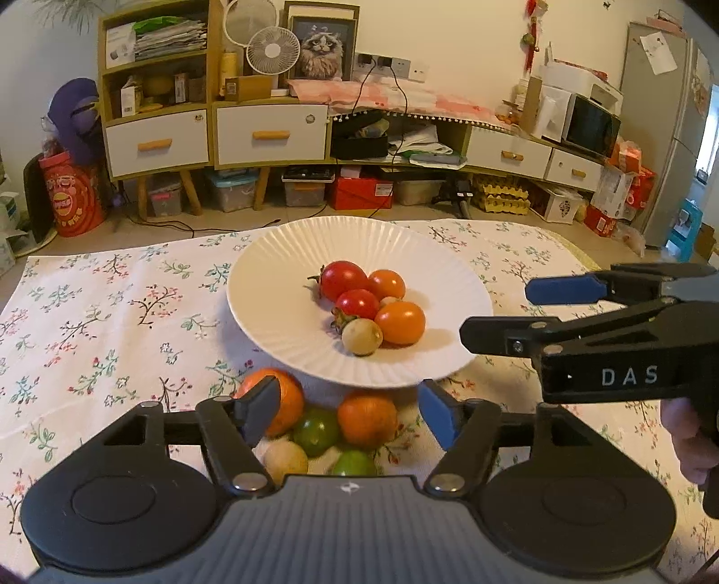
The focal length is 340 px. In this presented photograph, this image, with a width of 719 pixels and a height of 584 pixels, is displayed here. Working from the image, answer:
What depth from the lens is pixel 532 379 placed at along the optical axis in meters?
0.246

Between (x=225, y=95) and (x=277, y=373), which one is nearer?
(x=277, y=373)

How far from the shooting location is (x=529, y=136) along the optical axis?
1.156 meters

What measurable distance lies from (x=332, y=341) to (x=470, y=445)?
0.593 feet

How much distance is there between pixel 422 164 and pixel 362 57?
52.1cm

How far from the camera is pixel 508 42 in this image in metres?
1.066

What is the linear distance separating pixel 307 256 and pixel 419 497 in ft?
0.892

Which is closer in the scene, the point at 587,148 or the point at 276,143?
the point at 276,143

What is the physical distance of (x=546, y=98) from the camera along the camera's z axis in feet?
3.463

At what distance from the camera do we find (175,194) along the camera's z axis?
1.042 metres

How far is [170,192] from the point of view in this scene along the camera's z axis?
102.7 cm

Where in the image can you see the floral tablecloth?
(113, 315)

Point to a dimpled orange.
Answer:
(288, 400)

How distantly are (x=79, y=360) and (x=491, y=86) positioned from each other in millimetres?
1727

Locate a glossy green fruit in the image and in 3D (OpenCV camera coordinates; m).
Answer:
[317,431], at (-0.019, 0.072, 0.185)

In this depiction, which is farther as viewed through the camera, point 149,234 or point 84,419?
point 149,234

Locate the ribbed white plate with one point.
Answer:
[279,252]

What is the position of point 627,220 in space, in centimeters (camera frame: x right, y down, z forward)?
(166.9, -52.2, 144.2)

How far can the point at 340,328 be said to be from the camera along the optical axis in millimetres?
253

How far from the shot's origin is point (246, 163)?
1.009m

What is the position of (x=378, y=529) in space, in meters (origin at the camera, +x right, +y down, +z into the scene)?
(0.005, 0.038, 0.048)
